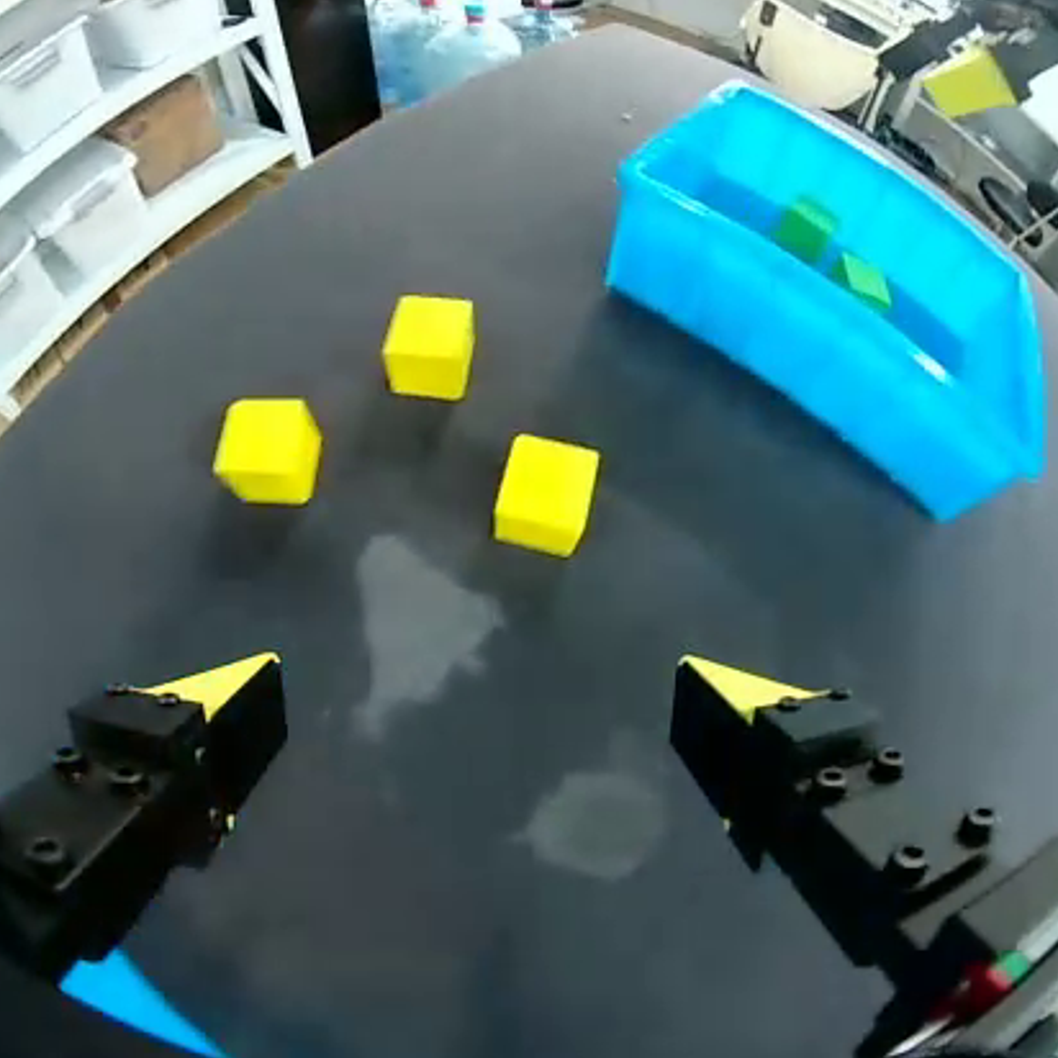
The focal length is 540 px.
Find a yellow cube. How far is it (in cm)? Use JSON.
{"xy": [545, 494], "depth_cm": 17.9}
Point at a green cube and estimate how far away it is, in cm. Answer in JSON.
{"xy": [802, 232], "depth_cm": 24.9}
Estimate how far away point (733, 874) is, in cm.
14.4
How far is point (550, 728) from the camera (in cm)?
17.3
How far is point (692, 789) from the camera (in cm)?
16.0
